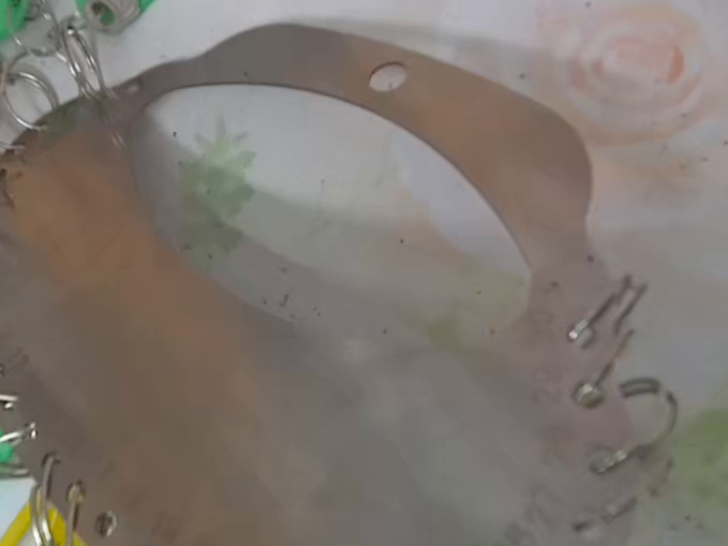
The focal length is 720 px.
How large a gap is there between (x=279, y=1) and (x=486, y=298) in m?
0.096

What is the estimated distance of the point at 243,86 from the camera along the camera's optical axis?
7.81 inches

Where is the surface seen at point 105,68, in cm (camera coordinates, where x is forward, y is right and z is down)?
(20.0, -7.7, -5.6)

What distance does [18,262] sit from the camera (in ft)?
0.567

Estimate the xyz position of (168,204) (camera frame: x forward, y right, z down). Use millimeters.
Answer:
(194, -55, -18)

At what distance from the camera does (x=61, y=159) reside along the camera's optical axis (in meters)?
0.187

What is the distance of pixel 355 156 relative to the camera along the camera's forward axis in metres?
0.195

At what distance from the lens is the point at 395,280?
0.626 feet

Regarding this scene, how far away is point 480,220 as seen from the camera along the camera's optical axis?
0.192m

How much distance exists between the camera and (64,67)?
0.655ft

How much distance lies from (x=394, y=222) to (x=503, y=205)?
0.028 metres

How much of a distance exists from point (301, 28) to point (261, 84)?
0.062 ft

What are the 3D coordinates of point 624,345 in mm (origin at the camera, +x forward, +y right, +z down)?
(186, 59, 16)

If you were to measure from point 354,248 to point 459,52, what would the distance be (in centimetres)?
5.7

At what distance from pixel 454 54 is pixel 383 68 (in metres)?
0.019

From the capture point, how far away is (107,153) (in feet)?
0.626

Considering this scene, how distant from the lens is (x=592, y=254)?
0.625 feet
